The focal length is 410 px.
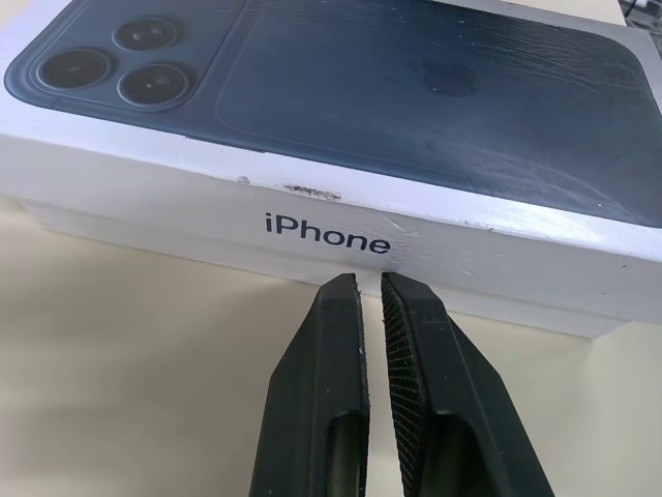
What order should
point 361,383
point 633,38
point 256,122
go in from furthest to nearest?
point 633,38
point 256,122
point 361,383

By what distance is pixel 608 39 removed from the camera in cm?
12.7

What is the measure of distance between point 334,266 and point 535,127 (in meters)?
0.061

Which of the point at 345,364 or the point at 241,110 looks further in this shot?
the point at 241,110

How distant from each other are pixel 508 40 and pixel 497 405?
0.109 metres

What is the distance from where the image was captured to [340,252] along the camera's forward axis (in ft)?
0.324

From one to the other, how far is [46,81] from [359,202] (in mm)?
80

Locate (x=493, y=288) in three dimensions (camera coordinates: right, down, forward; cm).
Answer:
(4.1, 1.0, 10.2)

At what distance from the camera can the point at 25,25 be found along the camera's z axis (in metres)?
0.106

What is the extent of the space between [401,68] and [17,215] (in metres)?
0.129

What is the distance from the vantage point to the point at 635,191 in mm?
93

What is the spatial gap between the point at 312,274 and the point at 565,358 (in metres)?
0.083

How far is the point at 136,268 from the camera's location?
4.80 inches

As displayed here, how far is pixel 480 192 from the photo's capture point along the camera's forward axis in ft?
0.286

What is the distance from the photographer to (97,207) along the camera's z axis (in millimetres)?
101

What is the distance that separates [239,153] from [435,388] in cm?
5.9

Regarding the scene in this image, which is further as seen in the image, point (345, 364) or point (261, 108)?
point (261, 108)

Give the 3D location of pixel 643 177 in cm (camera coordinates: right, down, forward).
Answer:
(7.4, -1.7, 9.6)

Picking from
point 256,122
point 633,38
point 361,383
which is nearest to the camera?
point 361,383

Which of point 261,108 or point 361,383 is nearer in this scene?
point 361,383

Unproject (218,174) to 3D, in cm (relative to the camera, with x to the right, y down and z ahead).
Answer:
(-2.3, -1.5, 8.3)

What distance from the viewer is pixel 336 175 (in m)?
0.085

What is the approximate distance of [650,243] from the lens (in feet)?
0.279
